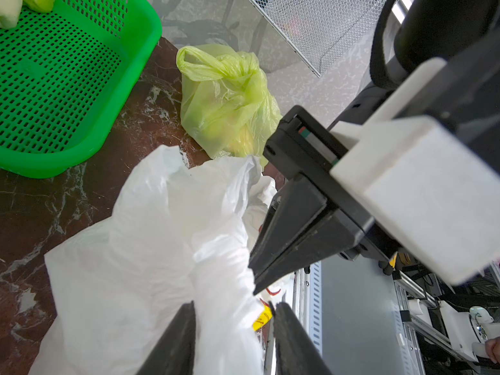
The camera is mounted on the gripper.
(1) Sideways move to line up with the green basket at x=25, y=105, please. Answer in cm. Roughly is fine.
Solution: left by 29
(2) What two moves in the plane normal to the approach direction would put the TCP in line with the yellow-green bag at x=231, y=115? Answer in cm. Roughly is fine.
Solution: left by 1, up by 2
(3) How deep is the green basket at x=25, y=105 relative to the fingertips, in the gripper's pointing direction? Answer in cm. Roughly is fine. Number only.
Solution: 25
(4) What up/down adjustment of the end effector, in its own frame, centers it on the green basket at x=25, y=105? Answer in cm. Roughly is fine.
Solution: up by 5
(5) If the hand keeps moving straight where it points, how far until the fingertips are level with the yellow-green bag at x=231, y=115? Answer in cm. Roughly is fine. Number only.
Solution: 37
